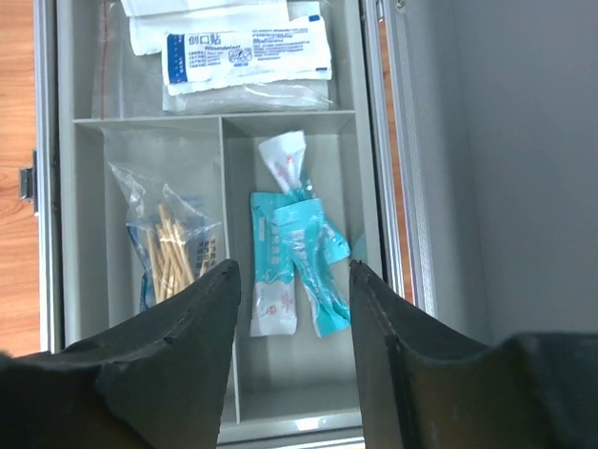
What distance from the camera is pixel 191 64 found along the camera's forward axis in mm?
200

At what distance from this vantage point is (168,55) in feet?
0.658

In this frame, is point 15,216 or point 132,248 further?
point 15,216

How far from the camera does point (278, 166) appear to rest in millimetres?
217

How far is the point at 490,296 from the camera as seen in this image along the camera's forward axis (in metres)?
0.188

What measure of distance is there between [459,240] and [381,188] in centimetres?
4.4

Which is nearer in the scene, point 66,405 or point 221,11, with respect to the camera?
point 66,405

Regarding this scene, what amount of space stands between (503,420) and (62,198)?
0.626 feet

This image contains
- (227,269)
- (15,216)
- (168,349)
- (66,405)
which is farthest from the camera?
(15,216)

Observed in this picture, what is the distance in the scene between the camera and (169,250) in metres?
0.200

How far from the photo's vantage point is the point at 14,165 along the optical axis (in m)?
0.289

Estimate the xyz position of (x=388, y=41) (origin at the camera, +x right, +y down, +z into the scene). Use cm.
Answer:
(4.4, -8.9, 19.7)

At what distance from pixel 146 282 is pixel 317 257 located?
0.285 feet

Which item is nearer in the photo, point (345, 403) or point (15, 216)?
point (345, 403)

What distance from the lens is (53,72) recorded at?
7.24 inches

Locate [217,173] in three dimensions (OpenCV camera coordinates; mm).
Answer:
(-41, -26, 208)

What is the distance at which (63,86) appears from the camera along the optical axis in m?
0.184

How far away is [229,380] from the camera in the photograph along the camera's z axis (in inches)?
7.78

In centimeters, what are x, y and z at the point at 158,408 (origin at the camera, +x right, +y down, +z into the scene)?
(-2.4, 3.2, 7.1)

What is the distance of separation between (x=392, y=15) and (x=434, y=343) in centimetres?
17.6

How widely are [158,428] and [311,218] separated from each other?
0.506 ft

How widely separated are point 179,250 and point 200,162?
0.147 feet

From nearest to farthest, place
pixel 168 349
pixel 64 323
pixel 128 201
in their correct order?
pixel 168 349 → pixel 64 323 → pixel 128 201
